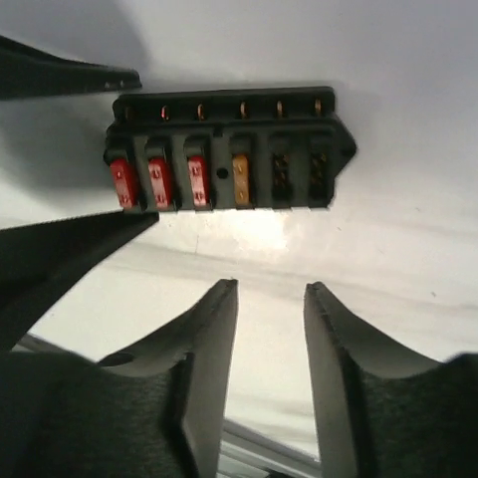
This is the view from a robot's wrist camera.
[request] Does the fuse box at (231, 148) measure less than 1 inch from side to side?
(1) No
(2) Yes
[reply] (1)
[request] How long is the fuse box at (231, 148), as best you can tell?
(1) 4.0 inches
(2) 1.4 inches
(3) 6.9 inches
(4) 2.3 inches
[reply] (1)
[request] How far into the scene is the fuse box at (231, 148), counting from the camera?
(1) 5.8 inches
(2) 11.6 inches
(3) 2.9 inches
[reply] (1)
